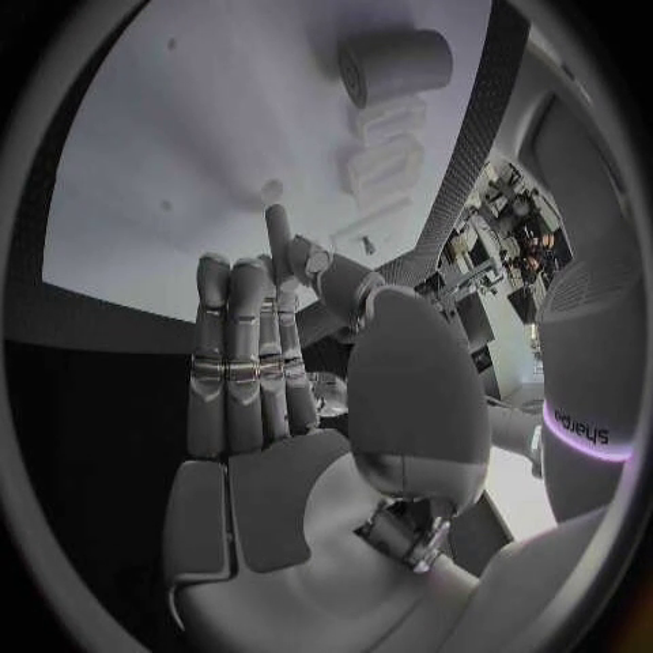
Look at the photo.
Estimate depth: the surface at (414, 215). Report lengths in centimeters. Return JSON. -> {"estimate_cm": 23.3}
Is it the case that the surface at (408, 215) lies farther from the camera than the surface at (378, 146)? Return JSON. -> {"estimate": true}
Work out whether the surface at (253, 202) or the surface at (470, 306) is the more distant one. Return JSON. -> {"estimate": "surface at (470, 306)"}
Depth to the surface at (456, 285), please. Report lengths in centimeters. Return JSON. -> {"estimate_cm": 106.7}
Distance, the surface at (253, 202) to the surface at (414, 215), in centimeters? Return JSON. -> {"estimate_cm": 22.6}
